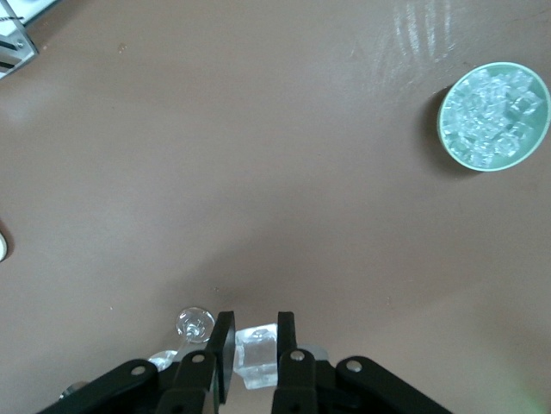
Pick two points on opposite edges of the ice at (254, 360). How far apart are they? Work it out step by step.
Actual size ≈ 3.3 cm
Edges: (254, 327), (255, 388)
Size in the image = √((255 − 254)² + (388 − 327)²) = 61 px
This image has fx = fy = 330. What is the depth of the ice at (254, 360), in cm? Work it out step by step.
Depth = focal length × actual size / size in the image = 330 × 3.3 / 61 = 17.9 cm
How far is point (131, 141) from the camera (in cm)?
51.8
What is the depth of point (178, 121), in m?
0.506
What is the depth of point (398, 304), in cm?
54.1
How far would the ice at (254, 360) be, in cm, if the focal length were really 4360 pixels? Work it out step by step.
Depth = focal length × actual size / size in the image = 4360 × 3.3 / 61 = 235.9 cm
